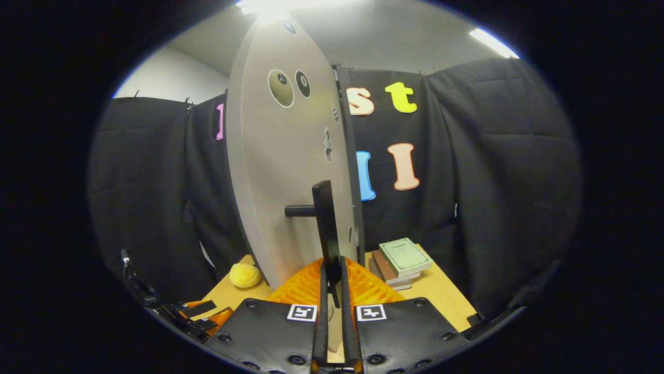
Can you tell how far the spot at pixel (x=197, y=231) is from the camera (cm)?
roughly 74.0 centimetres

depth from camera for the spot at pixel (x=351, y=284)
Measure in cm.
roughly 8.8 centimetres

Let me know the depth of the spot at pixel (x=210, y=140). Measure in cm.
roughly 77.1 centimetres

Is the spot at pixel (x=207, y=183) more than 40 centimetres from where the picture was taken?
yes

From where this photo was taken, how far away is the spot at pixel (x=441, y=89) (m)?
roughly 0.712 metres

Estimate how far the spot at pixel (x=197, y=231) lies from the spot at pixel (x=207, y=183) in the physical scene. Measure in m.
roughly 0.353 metres

